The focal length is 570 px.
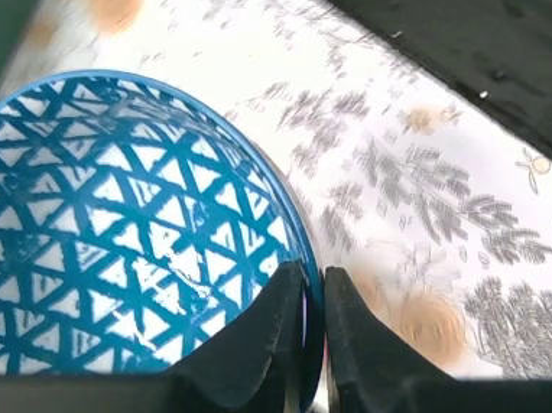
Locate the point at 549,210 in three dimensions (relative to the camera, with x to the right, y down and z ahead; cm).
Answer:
(13.4, 0.2, 26.7)

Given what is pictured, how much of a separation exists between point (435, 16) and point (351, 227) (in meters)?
0.12

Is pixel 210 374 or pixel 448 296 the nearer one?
pixel 210 374

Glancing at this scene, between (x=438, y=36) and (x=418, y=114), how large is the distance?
0.134ft

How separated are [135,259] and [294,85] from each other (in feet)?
0.51

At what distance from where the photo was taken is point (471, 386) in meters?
0.03

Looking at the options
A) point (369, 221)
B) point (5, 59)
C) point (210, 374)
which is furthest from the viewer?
point (5, 59)

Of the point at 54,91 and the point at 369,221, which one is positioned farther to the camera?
the point at 369,221

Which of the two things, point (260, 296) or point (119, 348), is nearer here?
point (260, 296)

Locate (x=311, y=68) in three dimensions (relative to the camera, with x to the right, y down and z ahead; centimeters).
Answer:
(1.9, -7.4, 30.3)

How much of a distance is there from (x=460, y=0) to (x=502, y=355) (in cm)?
18.0

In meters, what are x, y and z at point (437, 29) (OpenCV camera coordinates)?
(0.082, -0.090, 0.283)

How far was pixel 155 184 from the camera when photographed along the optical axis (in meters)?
0.18

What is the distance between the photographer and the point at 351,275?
0.988 feet

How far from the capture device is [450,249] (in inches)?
11.17

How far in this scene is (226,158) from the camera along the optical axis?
0.16m

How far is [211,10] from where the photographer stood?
32.1cm

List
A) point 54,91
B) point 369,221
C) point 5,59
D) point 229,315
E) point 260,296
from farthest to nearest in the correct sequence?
point 5,59 → point 369,221 → point 229,315 → point 54,91 → point 260,296

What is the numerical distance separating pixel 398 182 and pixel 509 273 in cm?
7.2

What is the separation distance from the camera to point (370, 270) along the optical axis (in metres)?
0.30

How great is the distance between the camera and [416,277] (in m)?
0.29

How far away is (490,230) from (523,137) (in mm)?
49

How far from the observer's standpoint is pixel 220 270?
7.01 inches
